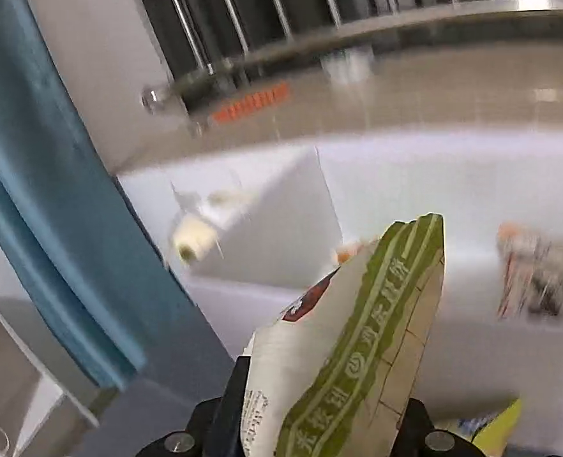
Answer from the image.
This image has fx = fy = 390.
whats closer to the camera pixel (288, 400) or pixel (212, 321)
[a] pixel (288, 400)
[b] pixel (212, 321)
a
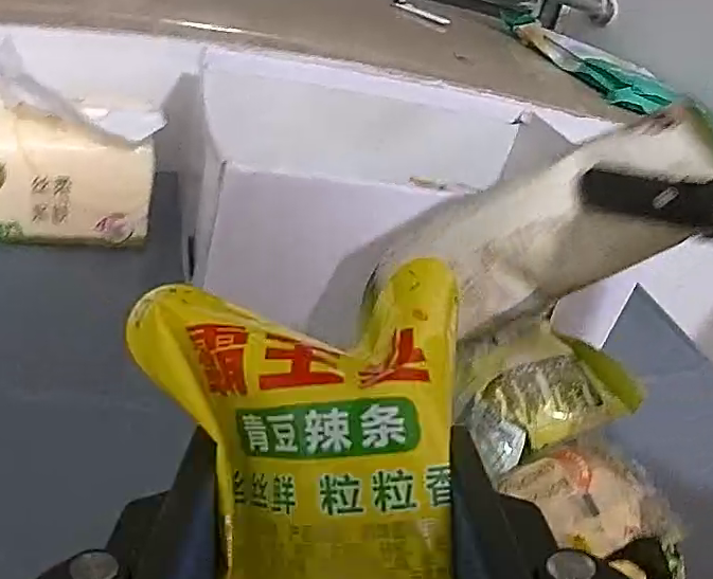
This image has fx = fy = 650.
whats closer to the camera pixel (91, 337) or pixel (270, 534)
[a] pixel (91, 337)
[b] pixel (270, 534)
b
